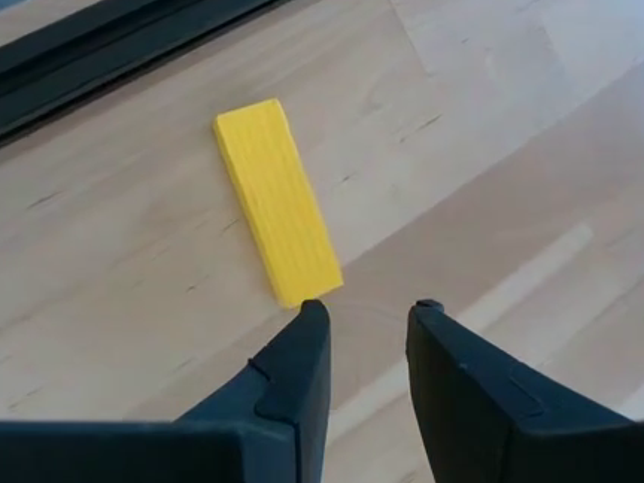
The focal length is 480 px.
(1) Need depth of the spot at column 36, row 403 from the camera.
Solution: Approx. 15.6 centimetres.
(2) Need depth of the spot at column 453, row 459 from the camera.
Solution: Approx. 7.0 centimetres.
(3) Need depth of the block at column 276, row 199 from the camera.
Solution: Approx. 17.2 centimetres.
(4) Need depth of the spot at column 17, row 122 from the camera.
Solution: Approx. 14.5 centimetres.
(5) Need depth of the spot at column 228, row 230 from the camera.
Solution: Approx. 17.7 centimetres.
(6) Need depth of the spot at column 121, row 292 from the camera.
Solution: Approx. 16.5 centimetres.
